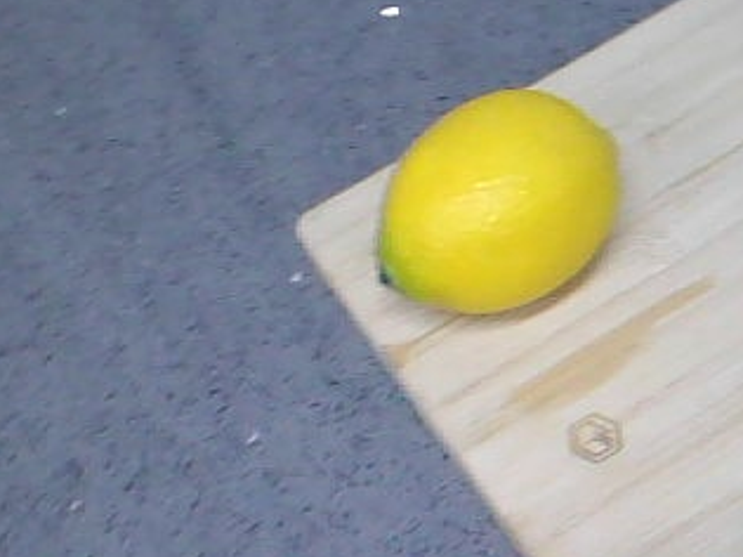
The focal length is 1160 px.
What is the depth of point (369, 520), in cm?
38.5
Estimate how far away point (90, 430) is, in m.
0.417
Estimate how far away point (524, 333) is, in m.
0.392
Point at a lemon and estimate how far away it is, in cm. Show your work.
Location: (503, 199)
Opposite edges: (465, 313), (539, 91)
Apparent span = √((539 − 465)² + (313 − 91)²) = 234 px
Physical span ≈ 7.3 cm
Depth = focal length × physical span ÷ apparent span = 1160 × 7.3 ÷ 234 = 36.2 cm
